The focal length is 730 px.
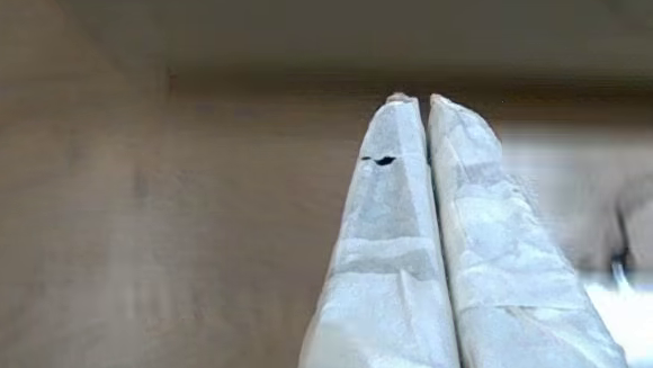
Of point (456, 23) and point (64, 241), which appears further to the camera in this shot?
point (64, 241)

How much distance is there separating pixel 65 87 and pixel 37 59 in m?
0.062

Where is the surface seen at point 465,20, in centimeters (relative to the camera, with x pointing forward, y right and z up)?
(74.9, 14.3, 16.9)

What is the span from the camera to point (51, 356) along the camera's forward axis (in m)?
0.982

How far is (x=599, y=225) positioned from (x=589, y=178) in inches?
2.62

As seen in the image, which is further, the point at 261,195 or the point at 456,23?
the point at 261,195

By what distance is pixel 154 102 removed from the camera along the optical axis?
41.02 inches

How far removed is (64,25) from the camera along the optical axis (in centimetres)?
106.9

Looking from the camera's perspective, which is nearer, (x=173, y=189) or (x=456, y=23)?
(x=456, y=23)

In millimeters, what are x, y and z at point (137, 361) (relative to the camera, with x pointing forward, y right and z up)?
(975, -248, -233)

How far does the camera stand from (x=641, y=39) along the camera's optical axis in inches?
30.96

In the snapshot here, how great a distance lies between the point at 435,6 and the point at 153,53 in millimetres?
354

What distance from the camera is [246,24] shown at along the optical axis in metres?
0.783

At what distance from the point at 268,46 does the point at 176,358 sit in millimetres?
427

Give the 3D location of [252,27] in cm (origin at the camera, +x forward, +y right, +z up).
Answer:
(79.0, -8.1, 16.9)

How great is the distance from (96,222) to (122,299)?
0.370ft

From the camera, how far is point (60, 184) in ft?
3.366

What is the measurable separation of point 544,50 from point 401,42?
0.547 feet

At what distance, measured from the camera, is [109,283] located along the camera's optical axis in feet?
3.271

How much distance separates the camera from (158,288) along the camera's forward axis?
39.05 inches

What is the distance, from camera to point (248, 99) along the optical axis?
3.393ft
